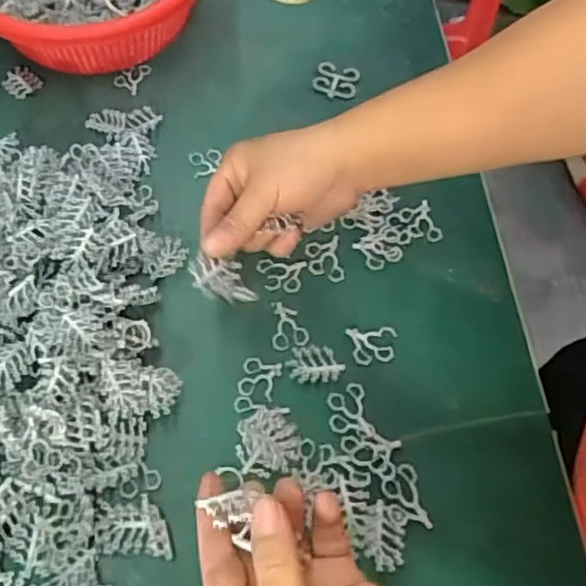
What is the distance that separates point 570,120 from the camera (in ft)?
1.13

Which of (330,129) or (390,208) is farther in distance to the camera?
(390,208)

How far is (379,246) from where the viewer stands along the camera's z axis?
466 mm

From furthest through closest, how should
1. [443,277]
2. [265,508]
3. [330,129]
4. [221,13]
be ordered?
[221,13], [443,277], [330,129], [265,508]

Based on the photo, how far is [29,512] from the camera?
371 mm

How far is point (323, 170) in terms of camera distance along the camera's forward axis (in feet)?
1.20

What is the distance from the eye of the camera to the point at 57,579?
1.198 ft

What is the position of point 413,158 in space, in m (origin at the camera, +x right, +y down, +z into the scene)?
(0.070, -0.081, 0.370)

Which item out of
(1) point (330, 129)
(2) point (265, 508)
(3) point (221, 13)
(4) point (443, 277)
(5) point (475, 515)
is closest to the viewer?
(2) point (265, 508)

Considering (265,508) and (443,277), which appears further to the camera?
(443,277)

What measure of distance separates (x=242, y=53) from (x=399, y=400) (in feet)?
1.06

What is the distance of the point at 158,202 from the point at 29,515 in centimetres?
22.8

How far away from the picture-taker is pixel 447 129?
356 millimetres

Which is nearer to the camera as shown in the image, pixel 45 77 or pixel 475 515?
pixel 475 515

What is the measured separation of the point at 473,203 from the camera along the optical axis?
484mm

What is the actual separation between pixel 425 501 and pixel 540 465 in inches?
3.04

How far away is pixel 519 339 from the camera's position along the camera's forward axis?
1.475ft

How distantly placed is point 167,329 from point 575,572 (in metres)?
0.28

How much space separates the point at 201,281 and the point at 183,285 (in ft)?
0.25

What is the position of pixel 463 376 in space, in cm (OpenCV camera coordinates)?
(11.1, 5.3, 44.1)

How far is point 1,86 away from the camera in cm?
49.2

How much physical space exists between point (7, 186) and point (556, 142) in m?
0.36

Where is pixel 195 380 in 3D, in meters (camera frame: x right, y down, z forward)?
(-0.067, 0.057, 0.419)
